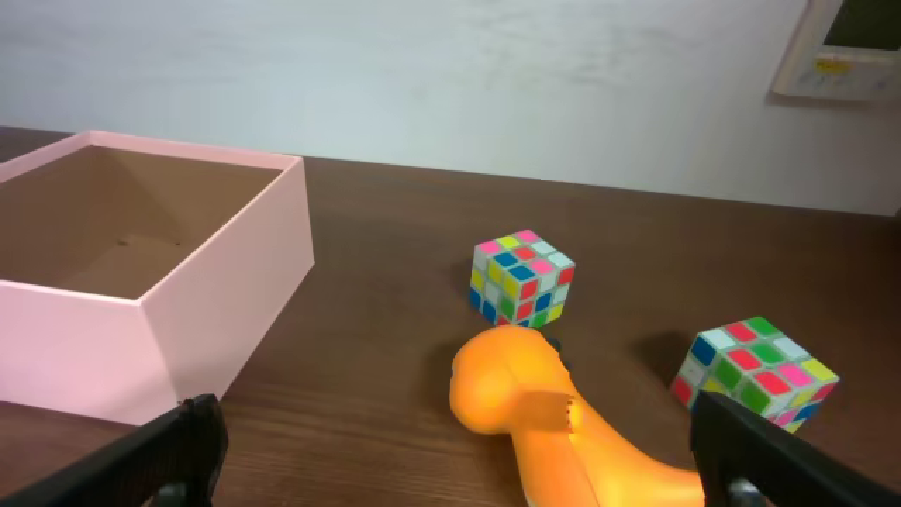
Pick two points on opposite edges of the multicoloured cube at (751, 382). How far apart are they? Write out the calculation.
Actual size ≈ 8.1 cm
Edge pixels: (697, 339), (802, 422)
Size in pixels = √((802 − 697)² + (422 − 339)²) = 134 px
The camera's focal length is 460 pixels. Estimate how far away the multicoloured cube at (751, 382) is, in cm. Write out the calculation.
Distance from the camera = focal length × actual size ÷ size in pixels = 460 × 8.1 ÷ 134 = 27.8 cm
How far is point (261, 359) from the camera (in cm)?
31.9
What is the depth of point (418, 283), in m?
0.41
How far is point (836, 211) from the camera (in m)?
0.60
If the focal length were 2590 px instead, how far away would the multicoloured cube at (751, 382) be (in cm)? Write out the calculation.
Distance from the camera = focal length × actual size ÷ size in pixels = 2590 × 8.1 ÷ 134 = 156.6 cm
